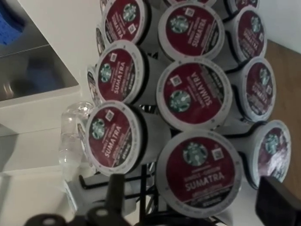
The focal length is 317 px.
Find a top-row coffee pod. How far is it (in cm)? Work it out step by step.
Pixel: (198, 173)
Endpoints: (180, 213), (217, 134)
Span in the image = sqrt((217 - 180)**2 + (213 - 134)**2) = 87 px
Real span ~ 4.9 cm
Distance from the camera = focal length * real span / span in the image = 317 * 4.9 / 87 = 17.9 cm
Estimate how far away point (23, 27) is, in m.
0.706
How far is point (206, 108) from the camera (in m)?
0.203
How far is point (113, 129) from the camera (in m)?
0.202
